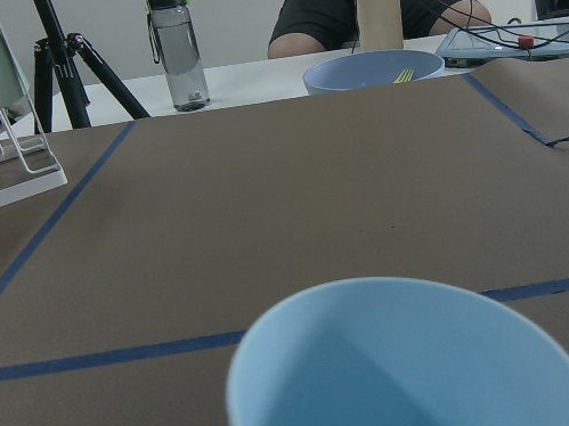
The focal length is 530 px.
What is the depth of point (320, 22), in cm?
137.6
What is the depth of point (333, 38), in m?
1.40
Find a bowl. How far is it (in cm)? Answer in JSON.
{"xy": [360, 70], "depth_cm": 81.2}
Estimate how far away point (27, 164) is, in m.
0.53
